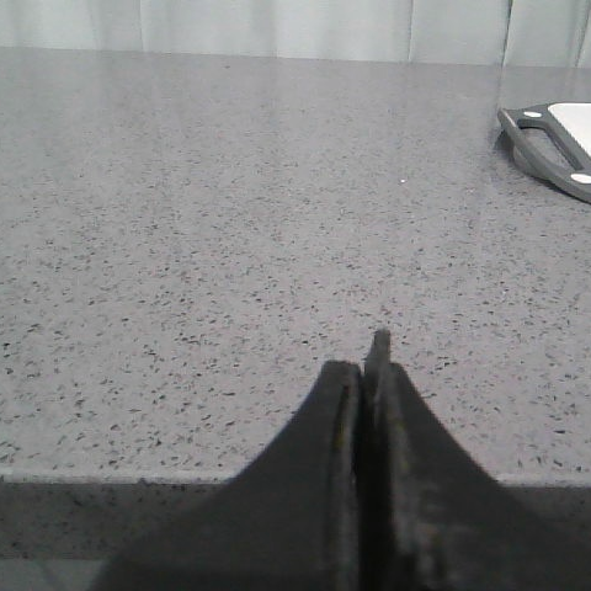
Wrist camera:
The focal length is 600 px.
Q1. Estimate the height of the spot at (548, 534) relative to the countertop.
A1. 89 millimetres.

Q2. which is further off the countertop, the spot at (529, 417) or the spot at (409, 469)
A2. The spot at (409, 469).

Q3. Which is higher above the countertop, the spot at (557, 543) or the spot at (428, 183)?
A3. The spot at (557, 543).

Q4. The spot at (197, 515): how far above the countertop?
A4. 89 millimetres.

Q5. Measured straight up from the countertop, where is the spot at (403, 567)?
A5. 87 millimetres.

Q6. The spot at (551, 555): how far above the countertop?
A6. 91 millimetres.

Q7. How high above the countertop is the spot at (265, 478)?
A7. 85 millimetres.

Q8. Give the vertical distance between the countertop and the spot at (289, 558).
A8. 92 millimetres.

